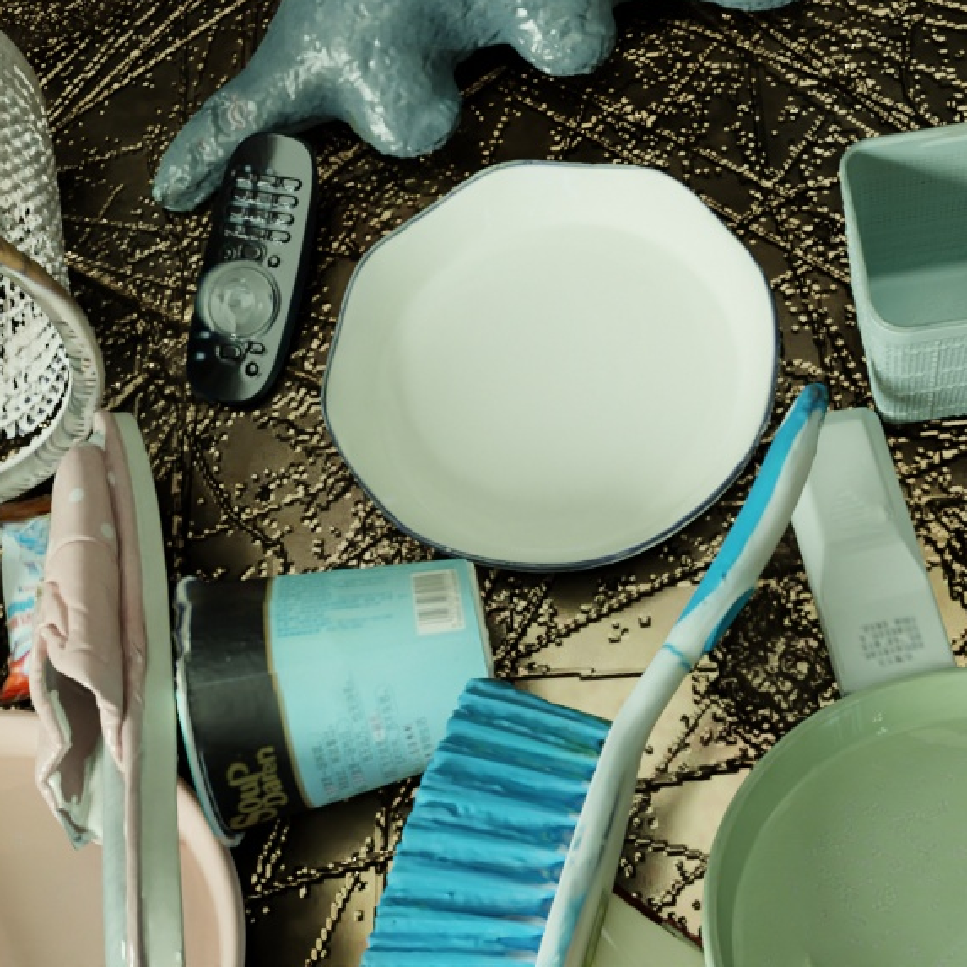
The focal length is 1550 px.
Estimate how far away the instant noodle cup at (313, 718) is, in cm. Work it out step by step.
Edges: (175, 674), (492, 674)
Physical size ≈ 12.9 cm
Size in pixels = 492 - 175 = 317 px
Depth = focal length * physical size / size in pixels = 1550 * 12.9 / 317 = 63.1 cm
